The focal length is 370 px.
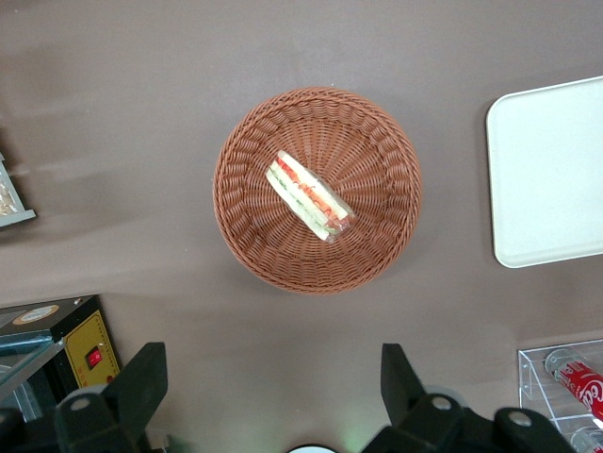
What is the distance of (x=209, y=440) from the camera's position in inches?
27.19

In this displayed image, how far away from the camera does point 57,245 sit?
0.599 m

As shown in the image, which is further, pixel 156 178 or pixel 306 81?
pixel 156 178

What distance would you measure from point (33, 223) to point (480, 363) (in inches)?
30.94

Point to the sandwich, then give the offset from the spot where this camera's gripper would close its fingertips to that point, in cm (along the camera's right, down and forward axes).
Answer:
[309, 194], offset (1.9, -9.9, 30.8)

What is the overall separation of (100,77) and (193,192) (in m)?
0.211

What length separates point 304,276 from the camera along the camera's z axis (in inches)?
22.08

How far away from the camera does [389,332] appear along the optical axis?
62.2 centimetres

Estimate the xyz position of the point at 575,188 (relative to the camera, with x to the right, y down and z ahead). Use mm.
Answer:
(411, -65, 550)

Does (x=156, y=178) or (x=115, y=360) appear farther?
(x=115, y=360)

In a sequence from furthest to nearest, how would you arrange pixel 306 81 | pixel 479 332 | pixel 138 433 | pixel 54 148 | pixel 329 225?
pixel 479 332, pixel 54 148, pixel 306 81, pixel 329 225, pixel 138 433

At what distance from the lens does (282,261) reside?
1.864ft

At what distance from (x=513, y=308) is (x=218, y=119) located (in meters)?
0.564

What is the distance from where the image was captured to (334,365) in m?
0.642

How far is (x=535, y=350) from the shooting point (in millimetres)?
621

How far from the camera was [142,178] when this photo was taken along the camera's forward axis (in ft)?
1.860

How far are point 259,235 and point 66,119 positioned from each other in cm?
33.8

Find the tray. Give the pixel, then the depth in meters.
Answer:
(545, 178), 0.548 meters

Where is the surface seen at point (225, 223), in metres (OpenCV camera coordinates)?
(-0.112, -0.012, 0.523)
